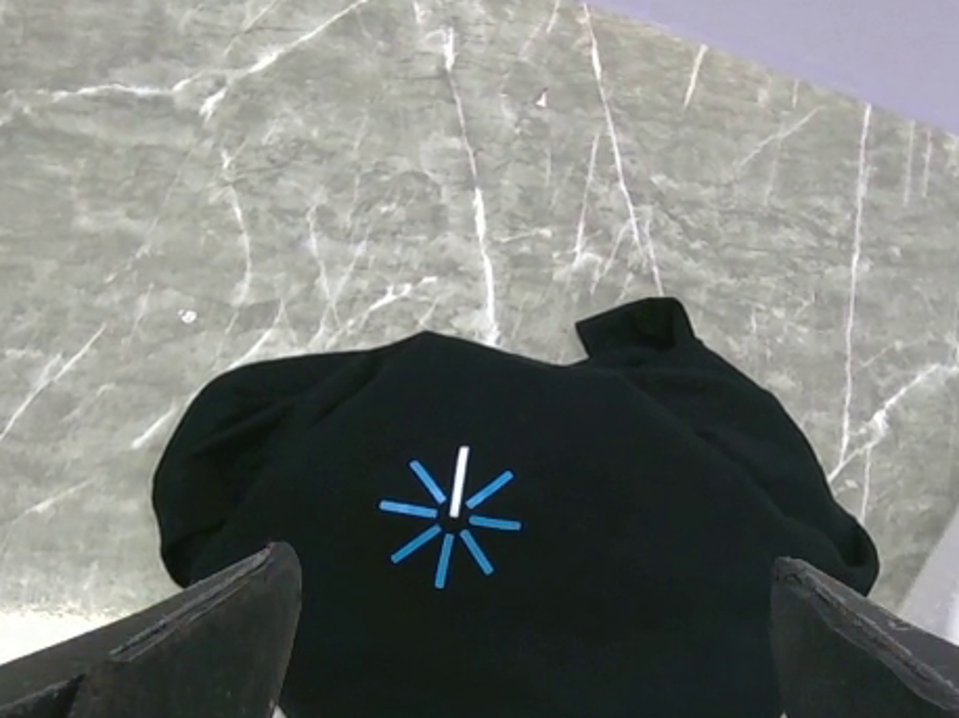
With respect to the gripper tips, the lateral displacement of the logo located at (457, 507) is 4 cm to the left.
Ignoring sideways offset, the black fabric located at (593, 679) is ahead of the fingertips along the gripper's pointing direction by 6 cm.
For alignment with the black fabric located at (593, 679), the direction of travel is right.
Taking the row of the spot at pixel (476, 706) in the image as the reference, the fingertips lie above it.
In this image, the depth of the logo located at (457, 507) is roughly 31 cm.
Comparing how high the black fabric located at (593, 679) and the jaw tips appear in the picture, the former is lower.
